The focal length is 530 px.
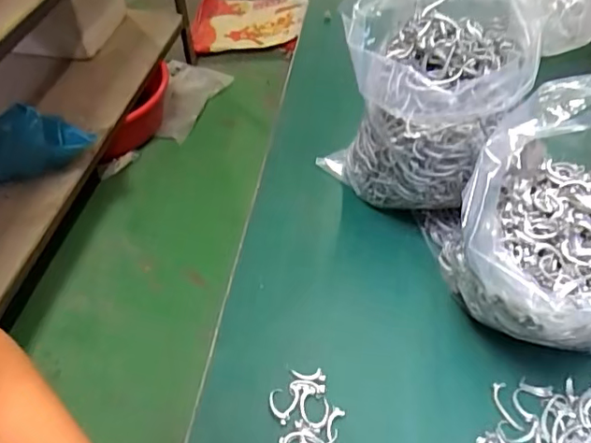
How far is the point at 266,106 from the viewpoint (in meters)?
1.50

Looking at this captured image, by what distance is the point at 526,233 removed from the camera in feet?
1.08

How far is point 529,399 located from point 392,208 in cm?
17.0

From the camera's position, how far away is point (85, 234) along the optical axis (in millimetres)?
1345

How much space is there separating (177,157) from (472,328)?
117.8 cm

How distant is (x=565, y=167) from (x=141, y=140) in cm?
136.2

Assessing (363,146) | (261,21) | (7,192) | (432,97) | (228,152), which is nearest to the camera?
(432,97)

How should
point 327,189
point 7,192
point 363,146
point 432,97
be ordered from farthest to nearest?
point 7,192, point 327,189, point 363,146, point 432,97

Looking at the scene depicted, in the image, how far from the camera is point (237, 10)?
1.93 metres

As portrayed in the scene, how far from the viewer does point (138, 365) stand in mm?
1236

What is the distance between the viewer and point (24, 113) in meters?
1.04

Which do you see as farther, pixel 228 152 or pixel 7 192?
pixel 228 152

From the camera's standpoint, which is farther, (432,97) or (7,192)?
(7,192)

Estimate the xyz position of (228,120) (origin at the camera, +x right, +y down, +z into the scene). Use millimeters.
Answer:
(-198, -299, 1529)

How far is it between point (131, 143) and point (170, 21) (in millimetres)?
382

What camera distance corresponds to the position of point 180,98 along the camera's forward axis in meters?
1.61

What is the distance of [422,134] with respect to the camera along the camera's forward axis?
35.0cm

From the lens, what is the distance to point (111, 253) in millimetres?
1323

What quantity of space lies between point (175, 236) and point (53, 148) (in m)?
0.36

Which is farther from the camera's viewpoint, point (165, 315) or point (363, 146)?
point (165, 315)

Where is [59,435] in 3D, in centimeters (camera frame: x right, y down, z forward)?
(-12.9, 11.6, 29.1)

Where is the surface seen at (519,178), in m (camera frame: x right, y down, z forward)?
(0.151, -0.030, 0.362)

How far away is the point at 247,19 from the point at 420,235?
1.64m
